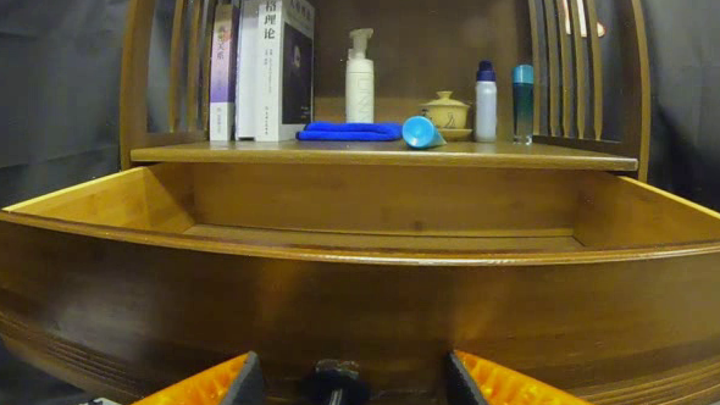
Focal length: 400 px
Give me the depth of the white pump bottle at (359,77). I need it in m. 0.596 meters
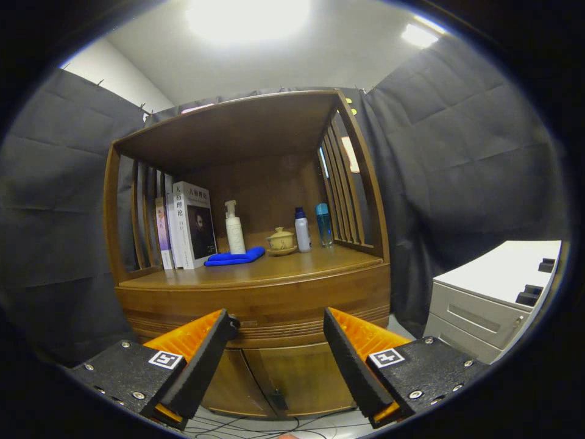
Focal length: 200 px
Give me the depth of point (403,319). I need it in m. 1.081 meters
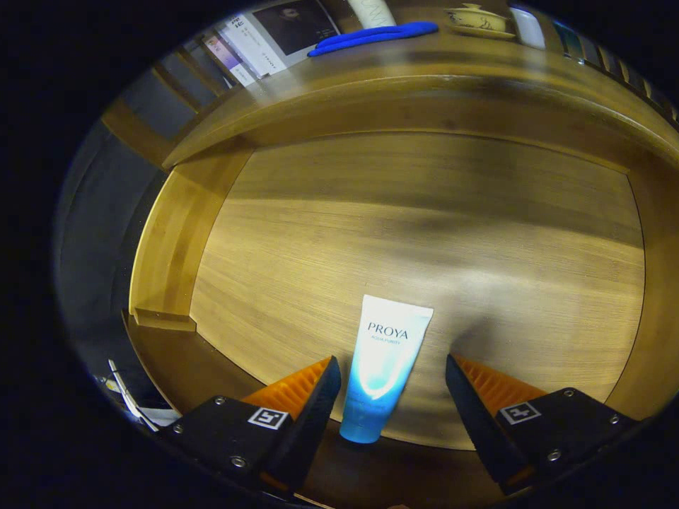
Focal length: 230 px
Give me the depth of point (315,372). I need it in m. 0.124 meters
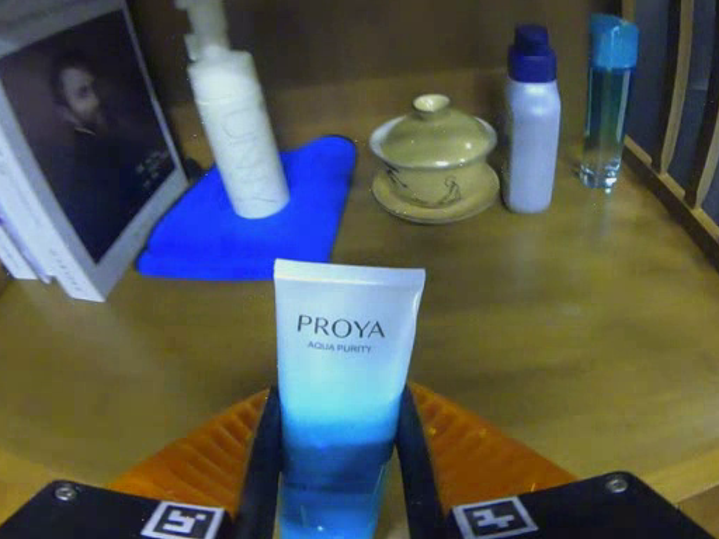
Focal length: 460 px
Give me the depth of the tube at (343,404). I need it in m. 0.119 meters
